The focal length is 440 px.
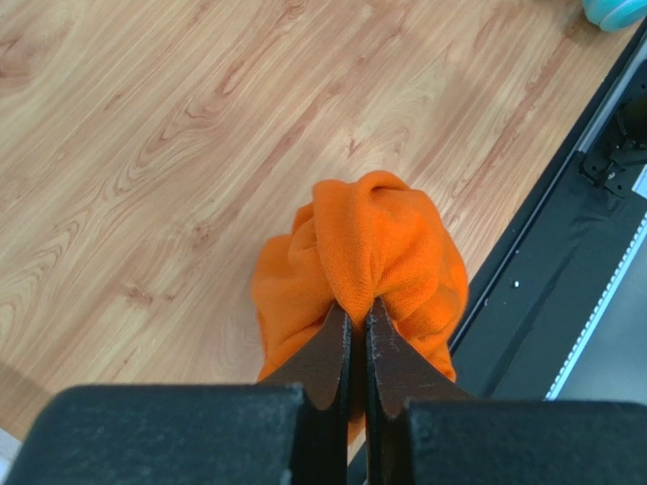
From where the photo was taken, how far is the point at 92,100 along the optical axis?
502 millimetres

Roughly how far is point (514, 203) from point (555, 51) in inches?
8.57

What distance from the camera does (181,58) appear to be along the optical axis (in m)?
0.52

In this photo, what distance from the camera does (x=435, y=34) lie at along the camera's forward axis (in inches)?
21.18

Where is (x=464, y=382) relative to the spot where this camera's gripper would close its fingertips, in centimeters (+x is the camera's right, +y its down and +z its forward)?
(14.5, 13.7, 32.6)

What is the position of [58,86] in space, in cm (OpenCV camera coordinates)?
(-28.7, -17.0, 50.2)

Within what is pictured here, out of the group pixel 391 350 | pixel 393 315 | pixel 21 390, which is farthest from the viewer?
pixel 21 390

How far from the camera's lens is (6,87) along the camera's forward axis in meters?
0.50

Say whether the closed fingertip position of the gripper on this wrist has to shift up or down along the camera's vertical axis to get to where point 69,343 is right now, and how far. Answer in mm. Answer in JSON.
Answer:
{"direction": "down", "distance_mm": 82}

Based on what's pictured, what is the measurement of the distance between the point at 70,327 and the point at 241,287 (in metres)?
0.17

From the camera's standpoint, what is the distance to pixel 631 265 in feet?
1.65

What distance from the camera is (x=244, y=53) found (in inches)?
20.46

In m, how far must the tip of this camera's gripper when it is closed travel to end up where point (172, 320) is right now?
0.37

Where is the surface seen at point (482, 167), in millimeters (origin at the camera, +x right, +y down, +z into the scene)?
(193, -91, 516)

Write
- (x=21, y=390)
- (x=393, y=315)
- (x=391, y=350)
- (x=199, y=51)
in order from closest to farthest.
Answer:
(x=391, y=350), (x=393, y=315), (x=21, y=390), (x=199, y=51)

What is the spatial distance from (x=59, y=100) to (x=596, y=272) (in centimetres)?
64.4

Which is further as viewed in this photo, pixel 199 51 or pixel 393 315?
pixel 199 51

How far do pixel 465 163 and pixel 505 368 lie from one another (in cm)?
24.4

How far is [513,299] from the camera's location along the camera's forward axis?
491 mm

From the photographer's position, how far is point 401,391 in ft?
0.23

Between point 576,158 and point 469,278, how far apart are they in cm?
21.1

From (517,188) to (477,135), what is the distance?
0.08 m

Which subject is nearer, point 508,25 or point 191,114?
point 191,114

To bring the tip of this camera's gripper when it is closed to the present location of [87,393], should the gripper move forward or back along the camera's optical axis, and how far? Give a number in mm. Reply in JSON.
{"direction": "back", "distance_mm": 114}

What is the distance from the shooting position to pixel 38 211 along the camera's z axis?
48.1cm

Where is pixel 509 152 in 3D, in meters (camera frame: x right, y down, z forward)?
(0.229, -0.111, 0.521)

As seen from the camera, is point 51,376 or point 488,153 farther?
point 488,153
